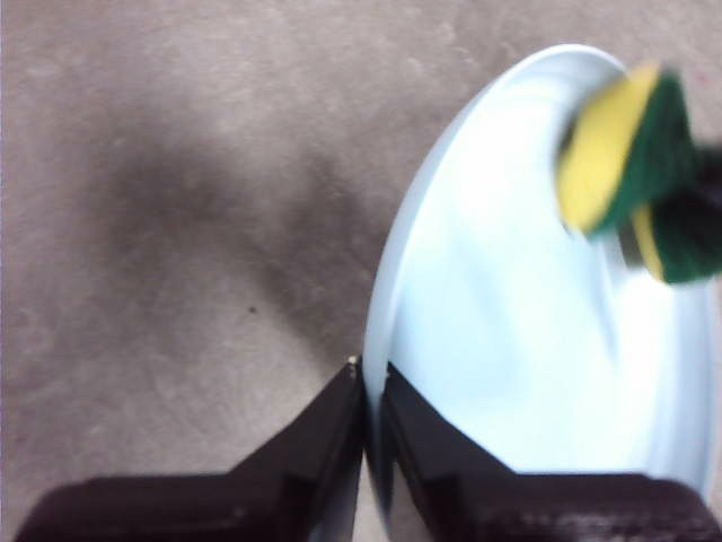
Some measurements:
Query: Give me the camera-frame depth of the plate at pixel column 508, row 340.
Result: Approximately 171 millimeters.
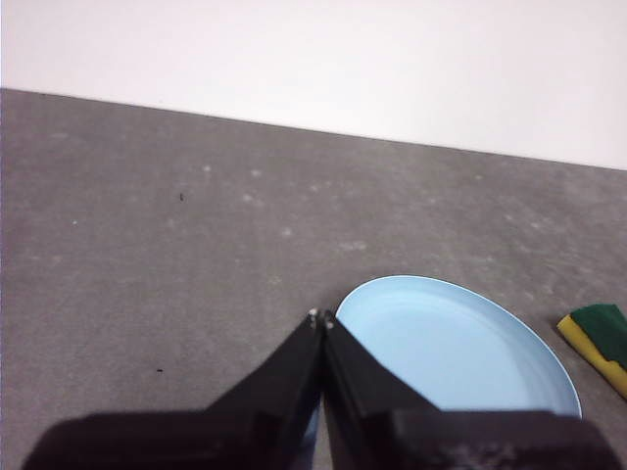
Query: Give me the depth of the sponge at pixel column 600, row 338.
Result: Approximately 425 millimeters.
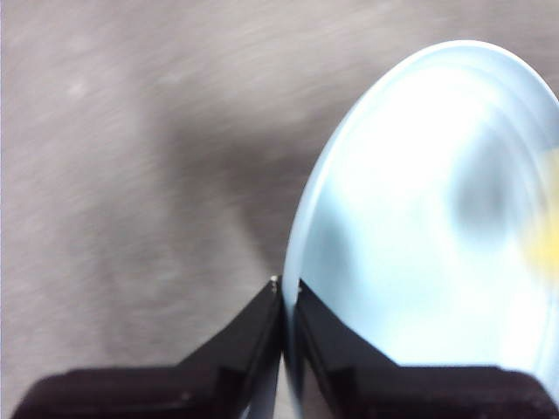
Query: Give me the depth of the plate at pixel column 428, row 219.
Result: Approximately 183 millimeters.
